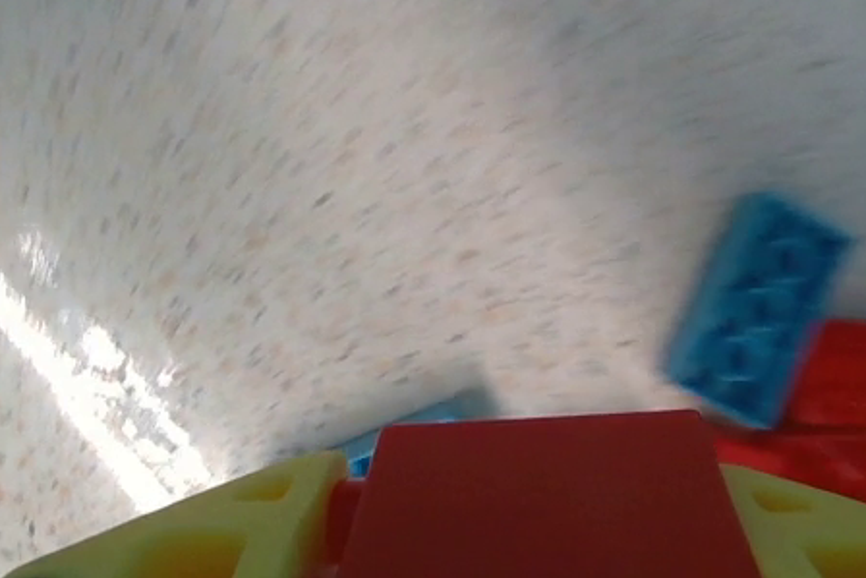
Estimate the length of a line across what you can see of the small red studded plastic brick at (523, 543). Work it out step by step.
True span ≈ 3.6 cm
Edges: (346, 543), (747, 543)
Apparent span = 747 - 346 = 401 px
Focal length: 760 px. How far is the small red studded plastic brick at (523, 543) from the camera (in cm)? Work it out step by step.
Depth = focal length × true span / apparent span = 760 × 3.6 / 401 = 6.8 cm
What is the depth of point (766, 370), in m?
0.22
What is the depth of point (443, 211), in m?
0.23
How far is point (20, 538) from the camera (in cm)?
22.1
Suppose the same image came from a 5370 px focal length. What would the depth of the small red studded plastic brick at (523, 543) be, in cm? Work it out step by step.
Depth = focal length × true span / apparent span = 5370 × 3.6 / 401 = 48.2 cm
